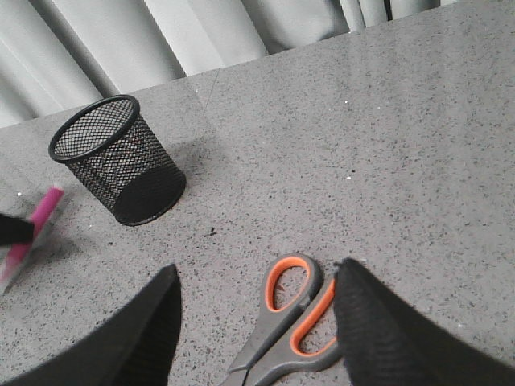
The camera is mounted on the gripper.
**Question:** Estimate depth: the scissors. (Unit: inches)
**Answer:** ~9.5 inches

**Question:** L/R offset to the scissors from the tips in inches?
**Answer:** 0.3 inches right

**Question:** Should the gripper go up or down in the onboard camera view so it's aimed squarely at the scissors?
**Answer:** down

